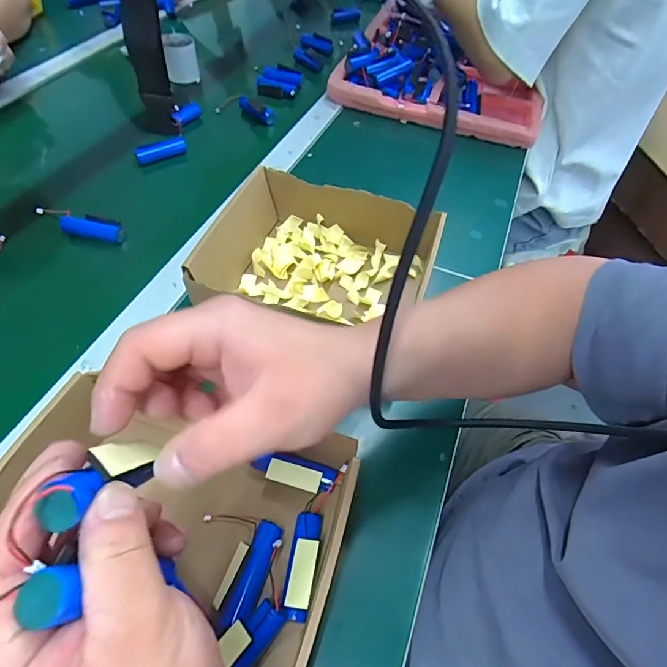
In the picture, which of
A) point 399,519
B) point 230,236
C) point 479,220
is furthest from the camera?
point 479,220

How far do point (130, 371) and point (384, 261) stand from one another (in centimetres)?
34.9

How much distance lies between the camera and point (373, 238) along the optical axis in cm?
48.7

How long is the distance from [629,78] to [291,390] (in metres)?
0.794

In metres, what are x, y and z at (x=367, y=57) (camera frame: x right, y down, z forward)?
(0.055, -0.435, 0.690)

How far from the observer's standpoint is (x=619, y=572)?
0.709 ft

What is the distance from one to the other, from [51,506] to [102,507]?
0.017 m

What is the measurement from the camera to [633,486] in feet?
0.753

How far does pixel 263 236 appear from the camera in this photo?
0.487 meters

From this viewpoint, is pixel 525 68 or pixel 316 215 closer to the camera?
pixel 316 215

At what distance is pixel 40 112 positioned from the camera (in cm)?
70.7

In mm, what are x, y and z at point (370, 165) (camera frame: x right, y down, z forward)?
(52, -234, 604)

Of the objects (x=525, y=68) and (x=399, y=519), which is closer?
(x=399, y=519)

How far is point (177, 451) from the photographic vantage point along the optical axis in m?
0.174

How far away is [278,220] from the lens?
0.509m

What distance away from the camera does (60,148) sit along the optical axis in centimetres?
71.5

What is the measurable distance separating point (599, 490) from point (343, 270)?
12.20 inches

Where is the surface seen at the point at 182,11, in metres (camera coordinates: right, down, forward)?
(-0.299, -0.641, 0.883)

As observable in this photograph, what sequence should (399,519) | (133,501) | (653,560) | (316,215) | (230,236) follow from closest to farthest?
(133,501)
(653,560)
(399,519)
(230,236)
(316,215)

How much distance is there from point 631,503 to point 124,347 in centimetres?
26.4

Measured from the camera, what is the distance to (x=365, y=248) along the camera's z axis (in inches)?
19.32

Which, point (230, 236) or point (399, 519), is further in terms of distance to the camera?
point (230, 236)

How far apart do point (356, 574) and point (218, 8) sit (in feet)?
4.515
